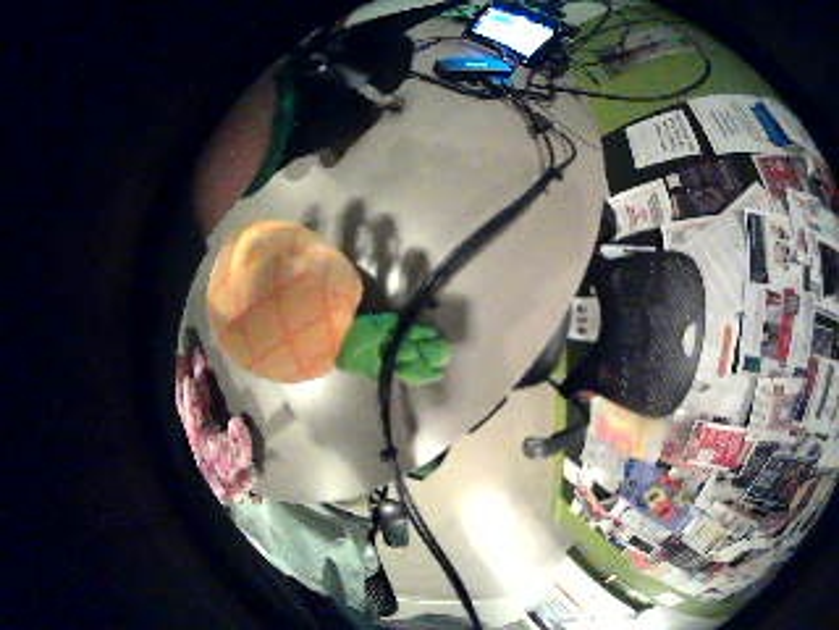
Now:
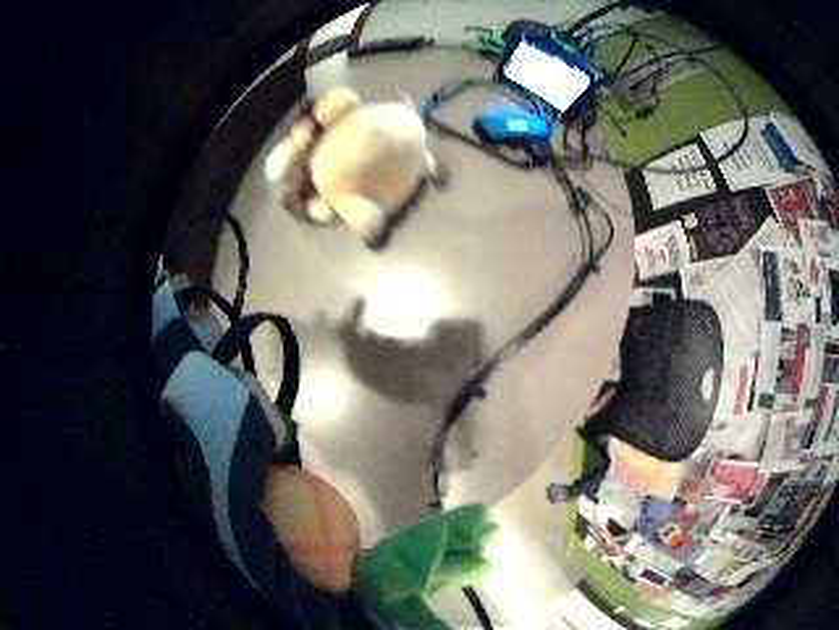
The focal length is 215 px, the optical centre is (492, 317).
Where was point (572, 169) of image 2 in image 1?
[534, 101]
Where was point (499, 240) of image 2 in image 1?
[451, 153]
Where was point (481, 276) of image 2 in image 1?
[430, 183]
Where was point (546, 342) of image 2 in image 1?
[501, 251]
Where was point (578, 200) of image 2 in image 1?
[536, 123]
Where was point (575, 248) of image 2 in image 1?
[534, 164]
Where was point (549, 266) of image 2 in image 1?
[504, 178]
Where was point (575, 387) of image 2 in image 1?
[538, 306]
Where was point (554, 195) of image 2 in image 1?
[513, 121]
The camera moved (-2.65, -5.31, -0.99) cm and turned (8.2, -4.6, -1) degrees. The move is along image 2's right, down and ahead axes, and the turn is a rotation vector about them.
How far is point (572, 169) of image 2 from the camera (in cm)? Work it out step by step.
In image 1: (534, 101)
Lens distortion: too large to triangulate
Estimated depth ≈ 21.4 cm
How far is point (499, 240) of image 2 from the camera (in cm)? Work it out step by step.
In image 1: (451, 153)
Lens distortion: too large to triangulate
Estimated depth ≈ 17.9 cm
